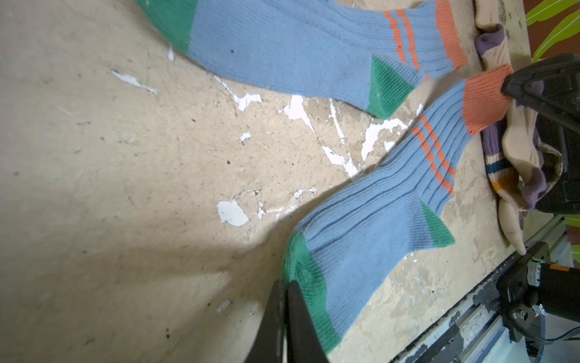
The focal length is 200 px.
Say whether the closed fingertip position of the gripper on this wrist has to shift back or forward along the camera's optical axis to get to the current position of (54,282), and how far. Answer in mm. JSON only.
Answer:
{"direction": "back", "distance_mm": 21}

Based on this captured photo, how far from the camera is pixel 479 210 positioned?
25.0 cm

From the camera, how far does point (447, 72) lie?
0.726 ft

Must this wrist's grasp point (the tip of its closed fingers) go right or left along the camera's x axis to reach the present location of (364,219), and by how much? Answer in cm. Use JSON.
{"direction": "right", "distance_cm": 5.5}

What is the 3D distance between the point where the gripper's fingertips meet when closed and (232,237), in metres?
0.038

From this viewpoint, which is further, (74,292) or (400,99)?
(400,99)

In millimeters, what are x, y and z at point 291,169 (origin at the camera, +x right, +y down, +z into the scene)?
(2, -5, 126)

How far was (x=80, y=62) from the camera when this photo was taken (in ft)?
0.269

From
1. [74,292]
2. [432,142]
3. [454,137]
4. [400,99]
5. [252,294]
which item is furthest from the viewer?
[454,137]

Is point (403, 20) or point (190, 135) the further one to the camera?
point (403, 20)

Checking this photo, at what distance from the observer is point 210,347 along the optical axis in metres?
0.097

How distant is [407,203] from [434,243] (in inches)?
1.61

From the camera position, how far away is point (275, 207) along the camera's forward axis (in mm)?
119

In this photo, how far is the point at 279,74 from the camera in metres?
0.122

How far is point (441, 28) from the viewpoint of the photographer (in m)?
0.220

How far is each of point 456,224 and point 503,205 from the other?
11.5cm

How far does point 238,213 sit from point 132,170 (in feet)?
0.164

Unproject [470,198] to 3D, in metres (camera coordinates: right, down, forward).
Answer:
(0.217, 0.022, 0.241)

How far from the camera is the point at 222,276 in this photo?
0.335 feet

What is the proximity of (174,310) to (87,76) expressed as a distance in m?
0.099

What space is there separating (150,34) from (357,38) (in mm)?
134

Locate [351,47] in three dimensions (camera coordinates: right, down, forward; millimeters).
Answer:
(46, -89, 148)

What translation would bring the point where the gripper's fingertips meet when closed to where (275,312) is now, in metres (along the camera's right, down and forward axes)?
(-0.005, -0.005, -0.021)

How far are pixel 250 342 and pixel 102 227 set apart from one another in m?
0.086

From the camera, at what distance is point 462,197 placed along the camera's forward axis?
23.0 cm

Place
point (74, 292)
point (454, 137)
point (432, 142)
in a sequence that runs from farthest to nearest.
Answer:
point (454, 137), point (432, 142), point (74, 292)

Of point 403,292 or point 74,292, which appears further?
point 403,292
